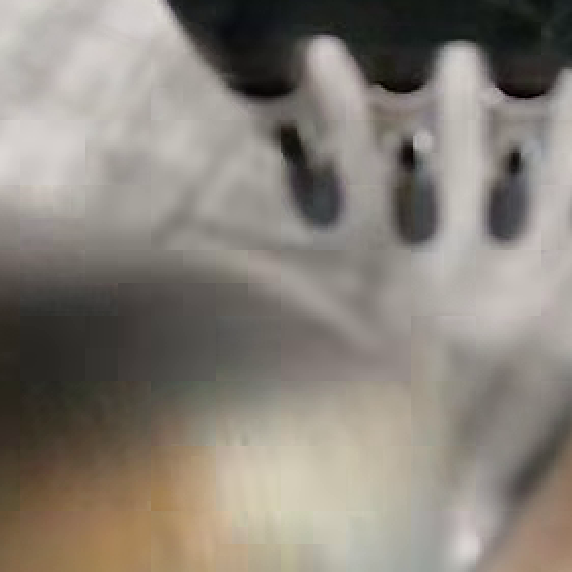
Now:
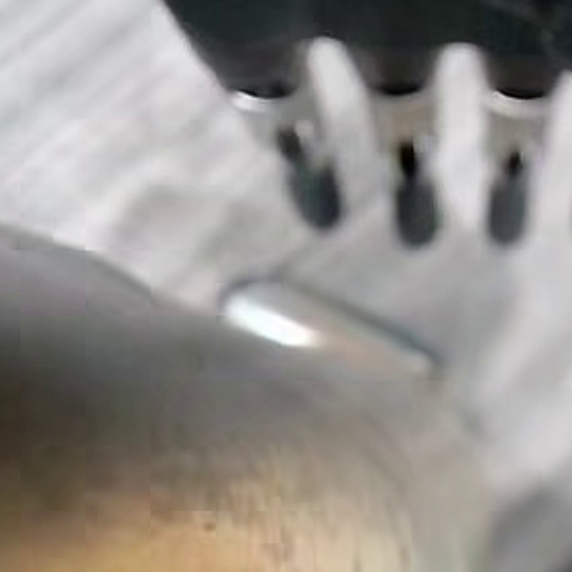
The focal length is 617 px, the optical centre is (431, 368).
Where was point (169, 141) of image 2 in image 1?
[18, 103]
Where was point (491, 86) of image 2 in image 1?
on the gripper
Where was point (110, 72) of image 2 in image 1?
out of view
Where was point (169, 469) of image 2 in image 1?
moved
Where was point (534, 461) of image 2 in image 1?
[474, 348]
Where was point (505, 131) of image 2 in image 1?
on the gripper
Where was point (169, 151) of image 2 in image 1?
[21, 114]
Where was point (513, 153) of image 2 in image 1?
on the gripper
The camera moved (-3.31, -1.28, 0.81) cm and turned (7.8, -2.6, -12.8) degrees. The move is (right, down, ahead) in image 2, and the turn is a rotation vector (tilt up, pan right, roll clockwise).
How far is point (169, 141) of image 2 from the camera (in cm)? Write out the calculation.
Match in image 1: (18, 103)
Lens distortion: small
Corrected for the turn = (18, 103) rotated by (-7.8, 2.6, 12.8) degrees = (132, 129)
Parallax in x = 132 − 169 = -37 px
Pixels from centre = 132 − 431 = -299 px
Depth = (focal length × move right − pixels from centre × move ahead) ÷ parallax = (617 × (-3.31) − (-299) × 0.81) ÷ (-37) = (-2042.27 − (-242.19)) ÷ (-37) = -1800.08 ÷ (-37) = 48.7 cm
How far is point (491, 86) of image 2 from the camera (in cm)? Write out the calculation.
Match in image 1: it moves with the camera, so can't triangulate
Depth ≈ 13.1 cm
